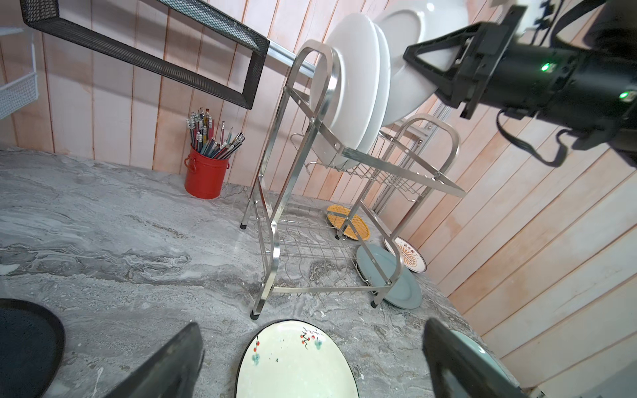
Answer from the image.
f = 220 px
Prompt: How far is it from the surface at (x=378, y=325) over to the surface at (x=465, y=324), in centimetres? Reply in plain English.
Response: The real-world distance between the surface at (x=378, y=325) and the surface at (x=465, y=324) is approximately 35.9 centimetres.

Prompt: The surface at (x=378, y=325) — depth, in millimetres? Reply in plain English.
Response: The surface at (x=378, y=325) sits 525 millimetres from the camera.

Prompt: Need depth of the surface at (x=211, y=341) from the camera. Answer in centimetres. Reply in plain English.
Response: The camera is separated from the surface at (x=211, y=341) by 35.0 centimetres.

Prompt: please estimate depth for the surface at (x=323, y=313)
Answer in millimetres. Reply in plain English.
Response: Seen from the camera, the surface at (x=323, y=313) lies at a depth of 482 millimetres.

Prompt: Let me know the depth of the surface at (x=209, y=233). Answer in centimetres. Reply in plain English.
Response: The depth of the surface at (x=209, y=233) is 51.1 centimetres.

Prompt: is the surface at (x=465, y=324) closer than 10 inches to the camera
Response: no

